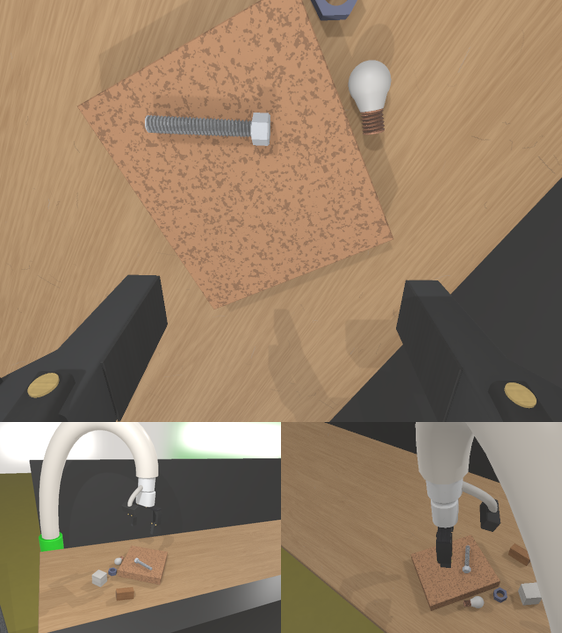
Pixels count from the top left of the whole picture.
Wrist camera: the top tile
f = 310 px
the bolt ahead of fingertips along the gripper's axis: 4 in
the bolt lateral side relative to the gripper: left
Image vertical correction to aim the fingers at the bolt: up
